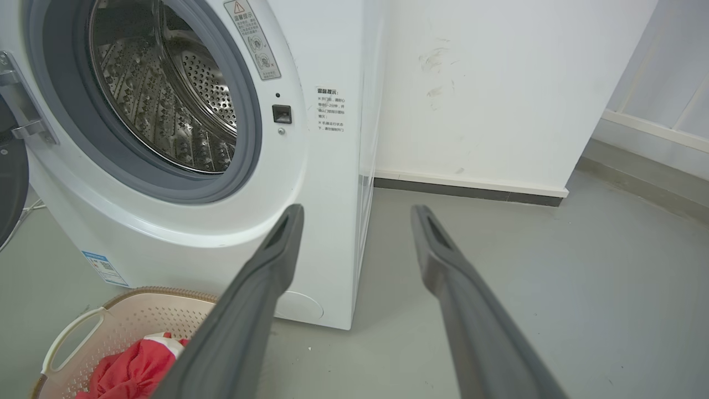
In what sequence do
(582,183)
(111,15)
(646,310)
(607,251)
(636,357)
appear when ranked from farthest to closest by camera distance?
1. (582,183)
2. (607,251)
3. (646,310)
4. (636,357)
5. (111,15)

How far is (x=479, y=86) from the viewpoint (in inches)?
31.35

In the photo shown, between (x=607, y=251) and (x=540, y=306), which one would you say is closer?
(x=540, y=306)

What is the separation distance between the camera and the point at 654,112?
1082 mm

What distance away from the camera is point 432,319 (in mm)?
636

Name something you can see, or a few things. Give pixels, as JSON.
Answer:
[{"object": "basket", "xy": [72, 333]}]

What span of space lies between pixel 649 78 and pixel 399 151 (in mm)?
1096

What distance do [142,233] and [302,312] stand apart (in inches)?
13.46

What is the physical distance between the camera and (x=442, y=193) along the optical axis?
1025 mm

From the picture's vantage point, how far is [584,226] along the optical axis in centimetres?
88.8

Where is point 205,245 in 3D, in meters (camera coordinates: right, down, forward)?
(-0.265, 0.089, 0.490)

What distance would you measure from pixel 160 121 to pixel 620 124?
1770 mm

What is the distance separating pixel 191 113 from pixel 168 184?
369mm

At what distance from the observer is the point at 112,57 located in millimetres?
490

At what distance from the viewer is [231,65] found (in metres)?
0.314

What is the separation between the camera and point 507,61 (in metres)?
0.744

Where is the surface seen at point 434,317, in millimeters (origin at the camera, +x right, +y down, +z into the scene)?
(193, 286, 641)
